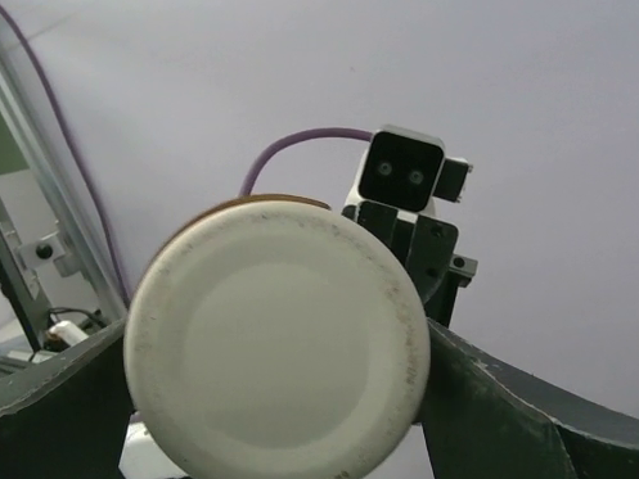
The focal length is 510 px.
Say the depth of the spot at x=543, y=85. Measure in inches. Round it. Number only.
24
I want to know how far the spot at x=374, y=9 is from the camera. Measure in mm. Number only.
601
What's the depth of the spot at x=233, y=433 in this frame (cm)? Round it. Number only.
10
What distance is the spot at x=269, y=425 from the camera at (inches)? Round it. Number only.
4
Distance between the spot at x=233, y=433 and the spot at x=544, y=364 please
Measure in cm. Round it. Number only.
69
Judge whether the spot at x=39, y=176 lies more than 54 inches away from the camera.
no
